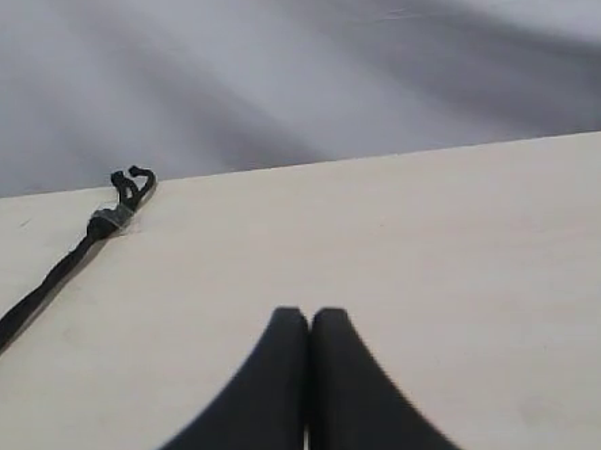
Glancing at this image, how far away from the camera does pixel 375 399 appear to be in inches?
3.39

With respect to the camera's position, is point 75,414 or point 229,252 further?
point 229,252

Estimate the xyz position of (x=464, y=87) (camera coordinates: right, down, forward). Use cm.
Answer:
(22.7, -19.1, 92.1)

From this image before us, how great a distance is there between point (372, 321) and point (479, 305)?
0.241ft

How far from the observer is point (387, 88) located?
93.7 cm

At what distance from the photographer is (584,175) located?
595mm

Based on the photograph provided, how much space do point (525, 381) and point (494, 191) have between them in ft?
0.788

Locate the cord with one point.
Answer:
[10, 317]

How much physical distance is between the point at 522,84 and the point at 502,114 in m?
0.049

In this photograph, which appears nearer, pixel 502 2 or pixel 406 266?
pixel 406 266

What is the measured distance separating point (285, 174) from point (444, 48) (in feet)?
1.106

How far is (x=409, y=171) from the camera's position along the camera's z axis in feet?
2.179

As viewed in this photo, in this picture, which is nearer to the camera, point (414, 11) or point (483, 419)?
point (483, 419)

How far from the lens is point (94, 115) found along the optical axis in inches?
39.63

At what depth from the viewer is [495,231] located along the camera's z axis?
0.540 metres

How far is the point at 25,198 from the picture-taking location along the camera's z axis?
0.787 metres

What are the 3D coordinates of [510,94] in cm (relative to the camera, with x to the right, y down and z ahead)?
(28.9, -18.0, 91.8)

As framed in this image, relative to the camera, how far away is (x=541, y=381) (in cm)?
39.3
